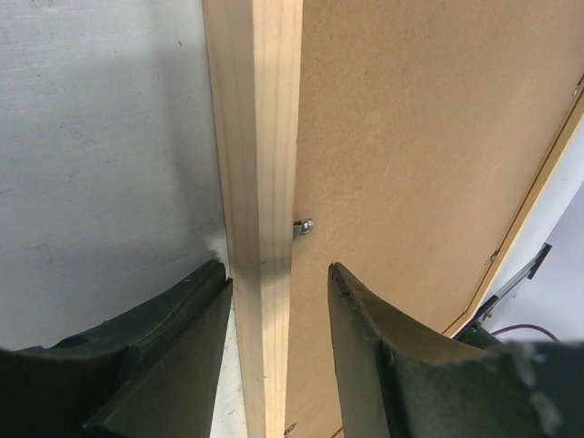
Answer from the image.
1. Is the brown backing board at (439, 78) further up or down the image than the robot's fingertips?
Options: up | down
up
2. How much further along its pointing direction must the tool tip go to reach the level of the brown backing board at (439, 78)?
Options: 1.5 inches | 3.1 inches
3.1 inches
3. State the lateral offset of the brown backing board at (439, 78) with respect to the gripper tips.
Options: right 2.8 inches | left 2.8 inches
right 2.8 inches
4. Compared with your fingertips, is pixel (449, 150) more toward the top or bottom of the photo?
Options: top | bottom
top
